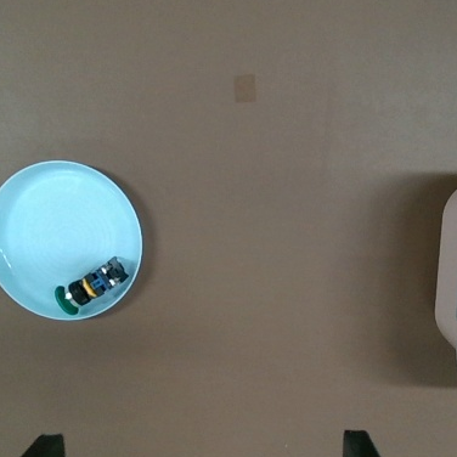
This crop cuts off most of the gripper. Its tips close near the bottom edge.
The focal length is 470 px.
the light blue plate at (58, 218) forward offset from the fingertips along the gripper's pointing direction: 39.2 cm
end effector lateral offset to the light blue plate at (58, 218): Left by 19.8 cm
